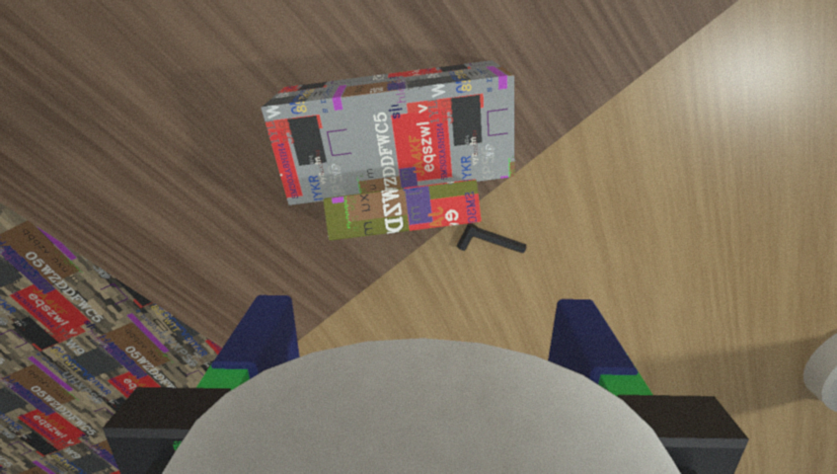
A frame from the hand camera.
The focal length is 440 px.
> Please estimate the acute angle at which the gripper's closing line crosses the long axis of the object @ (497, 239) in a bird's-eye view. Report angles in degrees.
22
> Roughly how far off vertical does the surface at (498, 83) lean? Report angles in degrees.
90
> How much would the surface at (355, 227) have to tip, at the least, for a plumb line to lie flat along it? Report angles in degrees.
64
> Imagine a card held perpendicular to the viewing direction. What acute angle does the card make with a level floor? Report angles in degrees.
29
